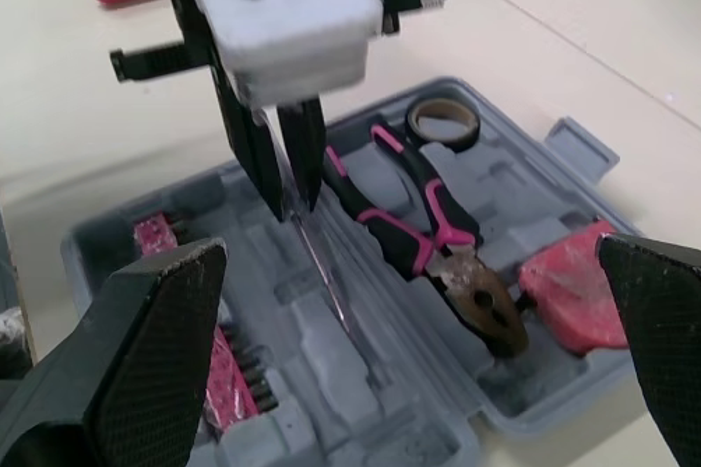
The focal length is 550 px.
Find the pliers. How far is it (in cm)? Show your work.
Pixel: (441, 257)
Edge pixels: (397, 272), (467, 214)
Apparent size = sqrt((467 - 397)^2 + (272 - 214)^2) = 91 px
Real size ≈ 4.6 cm
Depth = focal length * real size / apparent size = 550 * 4.6 / 91 = 27.8 cm
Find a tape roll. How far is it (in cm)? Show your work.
Pixel: (441, 108)
Edge pixels: (405, 119), (479, 126)
Apparent size = sqrt((479 - 405)^2 + (126 - 119)^2) = 74 px
Real size ≈ 4.5 cm
Depth = focal length * real size / apparent size = 550 * 4.5 / 74 = 33.4 cm
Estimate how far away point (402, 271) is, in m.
0.263
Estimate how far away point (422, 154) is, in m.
0.312
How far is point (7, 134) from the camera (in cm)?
36.1
